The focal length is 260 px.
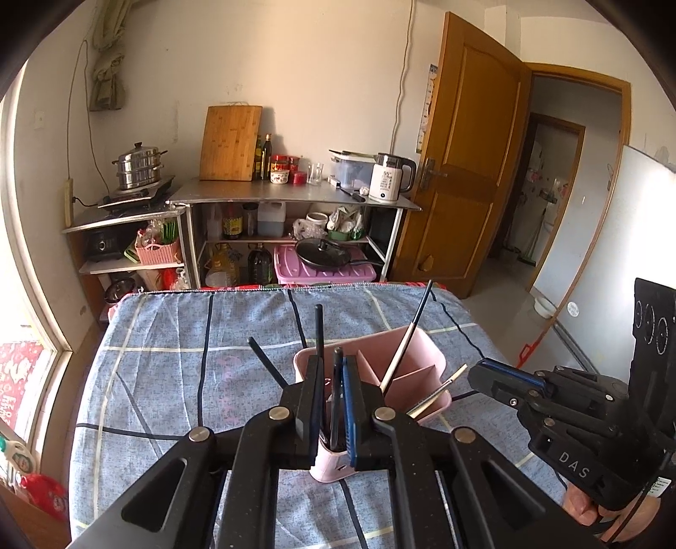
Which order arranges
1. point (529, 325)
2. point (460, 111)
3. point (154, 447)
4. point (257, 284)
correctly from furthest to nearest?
point (529, 325) → point (257, 284) → point (460, 111) → point (154, 447)

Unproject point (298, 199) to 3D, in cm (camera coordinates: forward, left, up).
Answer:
(106.4, 15.8, 41.5)

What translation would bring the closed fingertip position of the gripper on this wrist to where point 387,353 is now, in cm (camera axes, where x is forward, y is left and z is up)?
(14.9, -5.9, -2.9)

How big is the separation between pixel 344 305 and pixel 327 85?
134.9cm

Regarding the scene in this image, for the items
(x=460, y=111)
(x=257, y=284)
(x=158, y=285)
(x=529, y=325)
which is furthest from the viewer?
(x=529, y=325)

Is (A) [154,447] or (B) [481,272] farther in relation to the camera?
(B) [481,272]

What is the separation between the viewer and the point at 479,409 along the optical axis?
343 mm

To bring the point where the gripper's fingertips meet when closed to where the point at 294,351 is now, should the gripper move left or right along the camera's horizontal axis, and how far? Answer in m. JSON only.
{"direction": "left", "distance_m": 0.064}

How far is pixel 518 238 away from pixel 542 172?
42.06 inches

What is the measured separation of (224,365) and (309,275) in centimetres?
97.6

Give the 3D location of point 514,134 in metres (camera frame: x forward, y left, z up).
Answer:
(1.137, -1.167, 1.051)

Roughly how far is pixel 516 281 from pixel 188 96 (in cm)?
340.4

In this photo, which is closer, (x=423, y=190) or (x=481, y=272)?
(x=423, y=190)

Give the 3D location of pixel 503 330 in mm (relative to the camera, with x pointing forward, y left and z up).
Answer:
(1692, -1301, -267)

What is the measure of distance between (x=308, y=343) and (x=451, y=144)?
133.3 cm

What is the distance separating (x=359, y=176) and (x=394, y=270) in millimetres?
609

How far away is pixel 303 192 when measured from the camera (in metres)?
1.17

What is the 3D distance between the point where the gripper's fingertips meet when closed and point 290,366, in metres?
0.27

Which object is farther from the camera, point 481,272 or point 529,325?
point 481,272

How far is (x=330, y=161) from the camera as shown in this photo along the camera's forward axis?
140.1 centimetres

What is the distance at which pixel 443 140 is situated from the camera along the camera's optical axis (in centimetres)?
112.3

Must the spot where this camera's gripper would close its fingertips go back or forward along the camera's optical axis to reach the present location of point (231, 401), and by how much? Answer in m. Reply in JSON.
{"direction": "forward", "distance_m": 0.180}

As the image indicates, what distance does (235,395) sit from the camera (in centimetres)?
32.0

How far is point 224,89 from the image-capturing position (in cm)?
98.1

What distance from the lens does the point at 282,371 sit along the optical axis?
0.37 m

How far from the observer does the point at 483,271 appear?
2461mm

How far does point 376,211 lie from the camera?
1.57 meters
